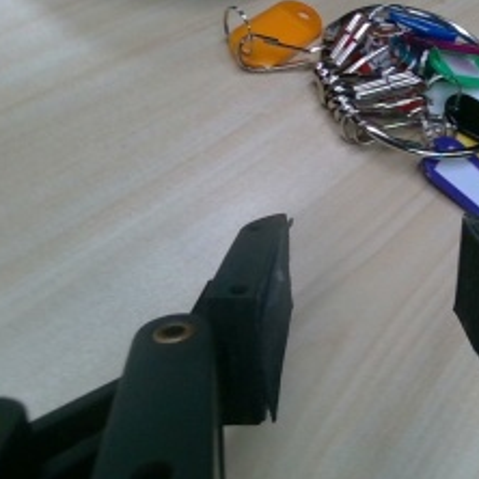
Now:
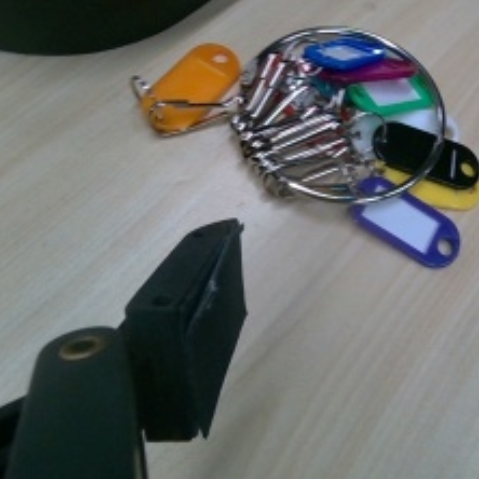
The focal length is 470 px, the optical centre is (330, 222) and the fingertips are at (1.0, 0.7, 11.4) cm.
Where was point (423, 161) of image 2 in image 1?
out of view
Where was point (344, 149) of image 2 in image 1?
[419, 108]
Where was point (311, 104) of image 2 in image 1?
[389, 65]
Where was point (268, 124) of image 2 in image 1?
[351, 73]
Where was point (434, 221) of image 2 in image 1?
out of view
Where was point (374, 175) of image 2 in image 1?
[447, 135]
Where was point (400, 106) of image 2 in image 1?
[471, 81]
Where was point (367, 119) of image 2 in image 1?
[441, 87]
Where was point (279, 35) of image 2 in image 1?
[358, 6]
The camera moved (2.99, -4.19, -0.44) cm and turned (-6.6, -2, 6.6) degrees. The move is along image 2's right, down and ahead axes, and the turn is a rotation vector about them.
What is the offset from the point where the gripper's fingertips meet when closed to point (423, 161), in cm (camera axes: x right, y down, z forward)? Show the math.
Same point in image 1: out of view, so can't triangulate
Depth ≈ 18.7 cm
Right of the camera = (x − centre x) × depth / focal length = (423 − 330) × 18.7 / 470 = 3.7 cm
Down from the camera = (y − centre y) × depth / focal length = (161 − 222) × 18.7 / 470 = -2.4 cm
Offset = (right, down, depth) − fingertips = (3.7, -2.4, 18.7) − (1.0, 0.7, 11.4) = (2.7, -3.1, 7.3) cm
Between the fingers? no
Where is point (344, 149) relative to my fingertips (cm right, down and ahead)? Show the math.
Same point in image 1: (419, 108)
Lens distortion: small
With the camera's turn undone = (419, 108) rotated by (6.6, 2, -6.6) degrees = (422, 37)
Shift in y = 37 − 149 = -112 px
Pixels from centre = 37 − 222 = -185 px
Depth = (focal length × move down − pixels from centre × move ahead) / shift = (470 × (-4.19) − (-185) × (-0.44)) / (-112) = (-1969.3 − 81.4) / (-112) = -2050.7 / (-112) = 18.3 cm
Right of the camera = (x − centre x) × depth / focal length = (344 − 330) × 18.3 / 470 = 0.5 cm
Down from the camera = (y − centre y) × depth / focal length = (149 − 222) × 18.3 / 470 = -2.8 cm
Offset = (right, down, depth) − fingertips = (0.5, -2.8, 18.3) − (1.0, 0.7, 11.4) = (-0.5, -3.5, 6.9) cm
Between the fingers? no
